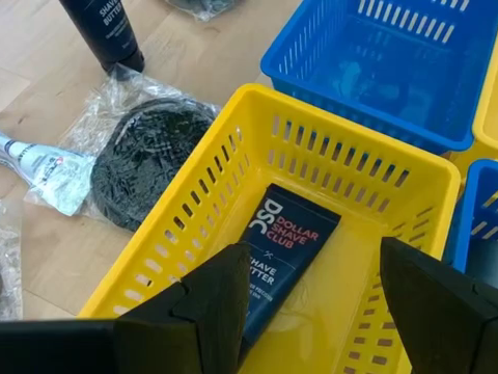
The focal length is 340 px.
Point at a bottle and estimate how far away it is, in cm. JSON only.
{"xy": [98, 16], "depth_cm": 19.7}
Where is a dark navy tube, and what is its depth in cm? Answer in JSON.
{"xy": [292, 226], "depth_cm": 18.5}
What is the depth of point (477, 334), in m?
0.060
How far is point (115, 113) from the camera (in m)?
0.217
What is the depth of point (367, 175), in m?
0.173
